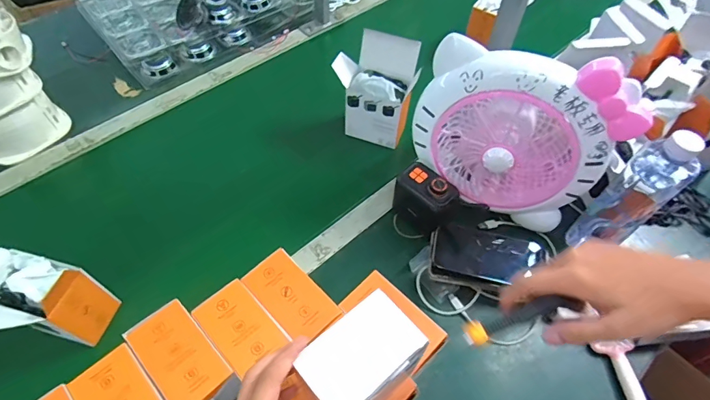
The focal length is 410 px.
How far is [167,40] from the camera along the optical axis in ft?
2.715

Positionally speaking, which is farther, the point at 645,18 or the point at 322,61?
the point at 322,61

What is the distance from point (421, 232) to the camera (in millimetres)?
650

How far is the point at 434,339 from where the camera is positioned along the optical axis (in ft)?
1.519

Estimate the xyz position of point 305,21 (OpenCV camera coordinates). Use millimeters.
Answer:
(-112, -407, 938)

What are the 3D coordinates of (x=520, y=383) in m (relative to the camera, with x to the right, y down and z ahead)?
(0.212, 0.234, 0.526)

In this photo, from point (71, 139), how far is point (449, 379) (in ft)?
2.399

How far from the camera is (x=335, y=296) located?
0.576 meters

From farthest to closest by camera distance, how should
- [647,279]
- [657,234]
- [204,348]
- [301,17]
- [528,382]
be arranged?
1. [301,17]
2. [657,234]
3. [528,382]
4. [204,348]
5. [647,279]

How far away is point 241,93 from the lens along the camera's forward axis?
921 mm

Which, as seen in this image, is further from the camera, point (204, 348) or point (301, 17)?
point (301, 17)

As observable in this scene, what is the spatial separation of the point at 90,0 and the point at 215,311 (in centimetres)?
81.3

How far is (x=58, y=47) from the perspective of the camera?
2.740 ft

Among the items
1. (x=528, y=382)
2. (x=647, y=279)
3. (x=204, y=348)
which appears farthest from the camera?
(x=528, y=382)

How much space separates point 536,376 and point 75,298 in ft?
1.905

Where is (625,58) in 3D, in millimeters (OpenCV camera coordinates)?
(432, -225, 658)

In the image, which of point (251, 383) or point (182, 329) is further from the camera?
point (182, 329)

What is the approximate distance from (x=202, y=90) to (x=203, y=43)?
4.56 inches

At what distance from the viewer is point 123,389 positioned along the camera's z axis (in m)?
0.418

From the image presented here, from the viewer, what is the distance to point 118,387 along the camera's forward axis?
0.419 metres

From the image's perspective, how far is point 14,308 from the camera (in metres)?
0.461

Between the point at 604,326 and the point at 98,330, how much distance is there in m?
0.577

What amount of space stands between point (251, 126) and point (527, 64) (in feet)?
2.075
